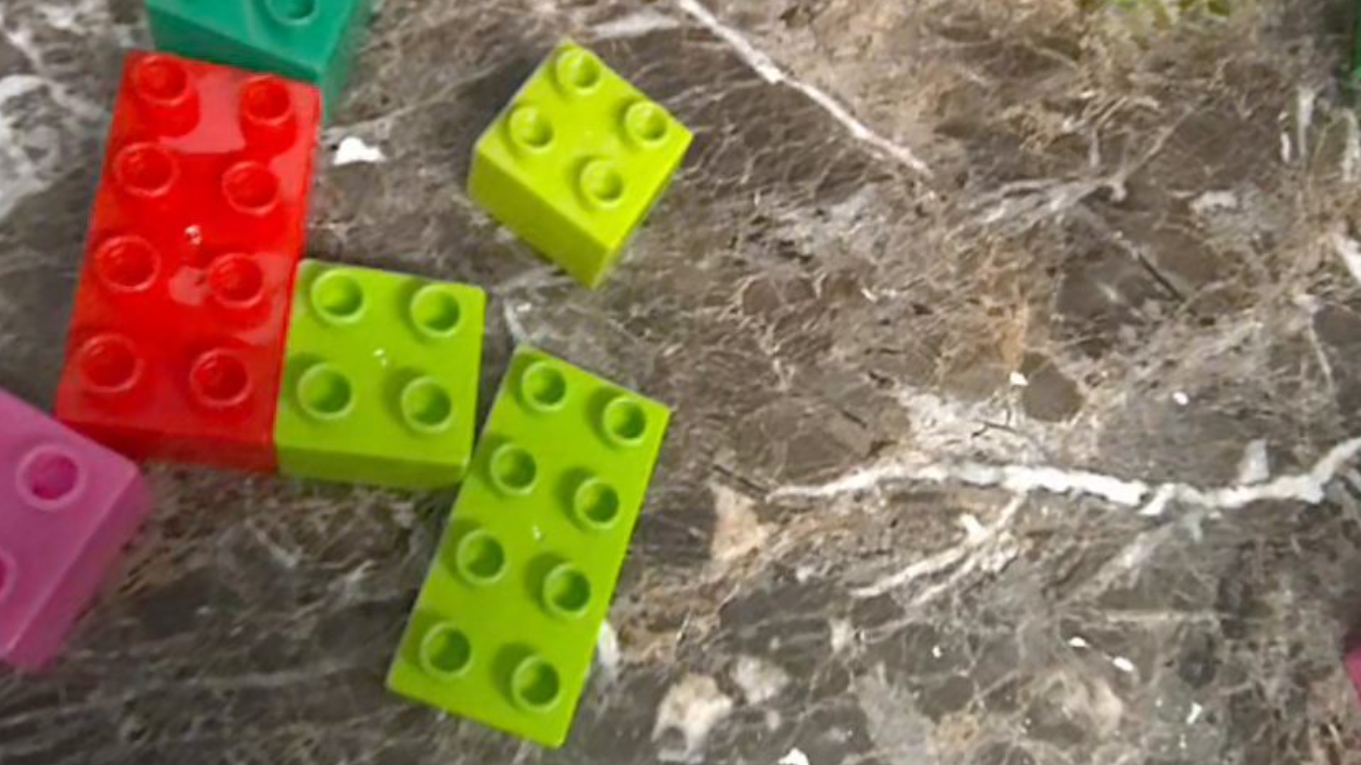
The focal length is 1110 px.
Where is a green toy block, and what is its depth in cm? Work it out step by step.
Position in the image: (548, 500)
Edge pixels: (472, 719), (598, 376)
Size in the image = √((598 - 472)² + (719 - 376)²) = 365 px
Real size ≈ 6.3 cm
Distance from the camera = focal length × real size / size in the image = 1110 × 6.3 / 365 = 19.2 cm
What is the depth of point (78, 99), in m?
0.205
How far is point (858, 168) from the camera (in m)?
0.259
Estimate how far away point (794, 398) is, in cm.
23.7
